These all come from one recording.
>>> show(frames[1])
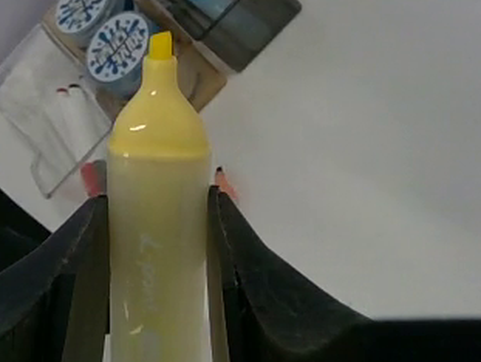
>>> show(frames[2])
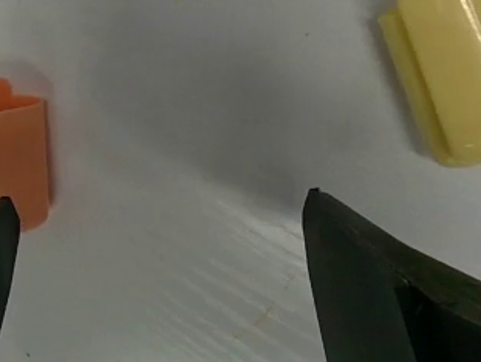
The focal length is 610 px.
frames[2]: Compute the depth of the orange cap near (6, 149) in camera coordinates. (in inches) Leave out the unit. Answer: 6.5
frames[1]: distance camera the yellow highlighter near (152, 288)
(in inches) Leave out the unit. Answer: 5.8
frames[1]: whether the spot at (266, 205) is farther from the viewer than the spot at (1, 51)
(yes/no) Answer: No.
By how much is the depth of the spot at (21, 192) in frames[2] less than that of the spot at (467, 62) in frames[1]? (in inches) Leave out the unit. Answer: 9.0
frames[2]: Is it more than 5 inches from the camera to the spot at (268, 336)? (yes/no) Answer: Yes.
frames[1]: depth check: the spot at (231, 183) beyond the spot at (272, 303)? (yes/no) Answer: Yes.
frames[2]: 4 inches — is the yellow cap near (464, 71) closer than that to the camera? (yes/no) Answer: No.
